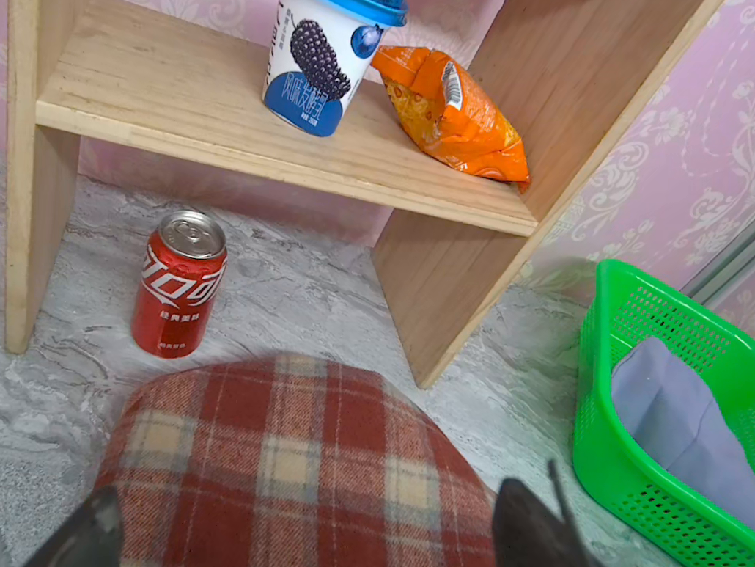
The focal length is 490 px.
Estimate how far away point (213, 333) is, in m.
0.48
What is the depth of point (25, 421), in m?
0.36
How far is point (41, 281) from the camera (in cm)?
41.1
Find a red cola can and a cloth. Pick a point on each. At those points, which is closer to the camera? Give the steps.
Red cola can: pixel (186, 249), depth ≈ 38.5 cm
Cloth: pixel (308, 509), depth ≈ 33.1 cm
Compare the depths: 33.1 < 38.5
Closer: cloth
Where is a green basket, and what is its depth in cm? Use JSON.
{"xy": [635, 310], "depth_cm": 71.3}
